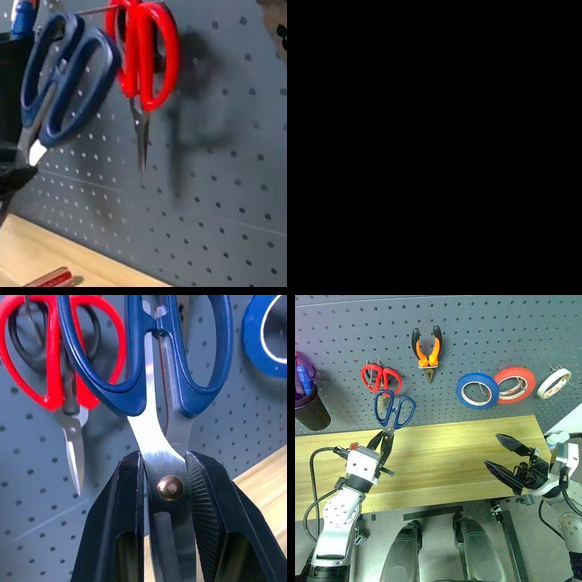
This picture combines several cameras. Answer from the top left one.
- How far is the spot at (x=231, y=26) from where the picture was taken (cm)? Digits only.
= 35.4
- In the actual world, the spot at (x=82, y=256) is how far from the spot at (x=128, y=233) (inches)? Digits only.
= 3.6
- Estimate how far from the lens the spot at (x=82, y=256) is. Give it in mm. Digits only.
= 613
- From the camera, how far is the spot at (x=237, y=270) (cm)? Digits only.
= 43.3
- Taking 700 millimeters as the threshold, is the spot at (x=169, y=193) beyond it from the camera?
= no
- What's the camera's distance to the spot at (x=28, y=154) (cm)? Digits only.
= 35.2
